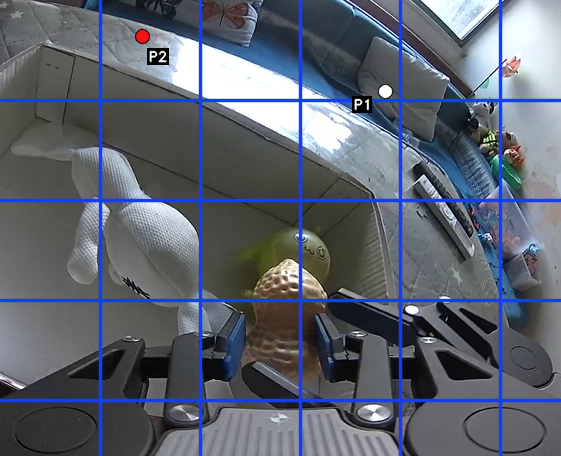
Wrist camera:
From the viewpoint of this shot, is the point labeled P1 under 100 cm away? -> nope
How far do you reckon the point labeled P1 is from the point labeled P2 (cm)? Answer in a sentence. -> The distance separating the point labeled P1 and the point labeled P2 is roughly 161 cm.
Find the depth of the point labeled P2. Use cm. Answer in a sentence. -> The estimated depth of the point labeled P2 from the camera is 33 cm.
